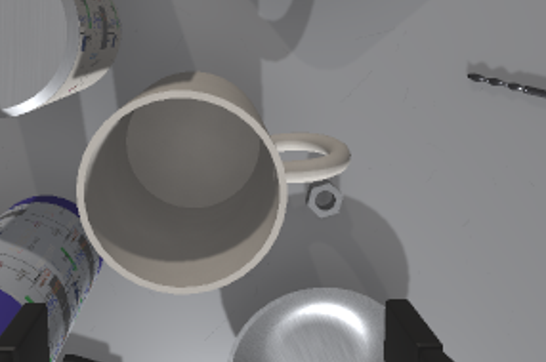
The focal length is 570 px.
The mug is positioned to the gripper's left.
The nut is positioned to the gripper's right.
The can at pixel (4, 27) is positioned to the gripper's left.
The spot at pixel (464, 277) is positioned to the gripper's right.
